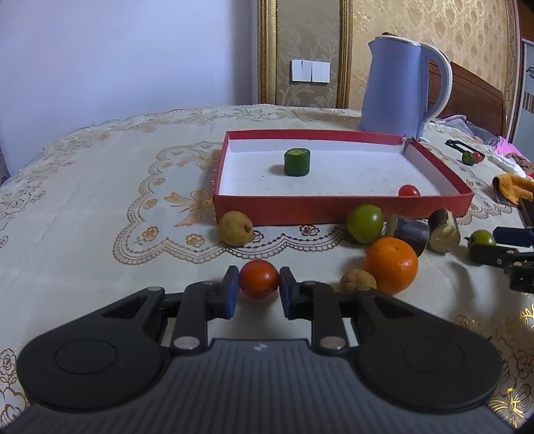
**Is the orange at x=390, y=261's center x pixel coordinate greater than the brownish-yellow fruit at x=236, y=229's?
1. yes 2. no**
1

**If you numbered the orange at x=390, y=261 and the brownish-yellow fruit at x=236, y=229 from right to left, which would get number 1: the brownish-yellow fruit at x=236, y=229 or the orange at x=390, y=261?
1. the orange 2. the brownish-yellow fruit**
1

